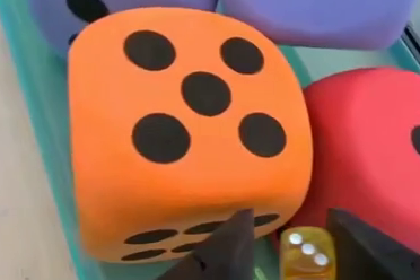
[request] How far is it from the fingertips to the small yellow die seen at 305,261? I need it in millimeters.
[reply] Approximately 13 millimeters.
